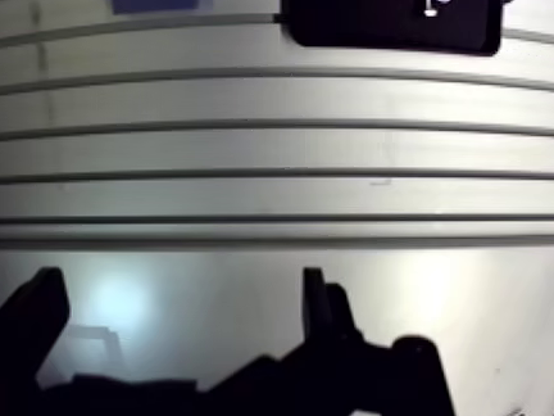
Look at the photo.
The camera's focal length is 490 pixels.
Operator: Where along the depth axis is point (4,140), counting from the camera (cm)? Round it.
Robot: 47
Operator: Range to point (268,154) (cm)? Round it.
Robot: 48
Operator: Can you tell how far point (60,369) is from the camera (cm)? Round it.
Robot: 58
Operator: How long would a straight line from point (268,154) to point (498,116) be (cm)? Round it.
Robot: 24
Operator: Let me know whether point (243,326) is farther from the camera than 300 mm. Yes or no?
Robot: Yes.
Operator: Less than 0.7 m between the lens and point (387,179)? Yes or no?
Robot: Yes.
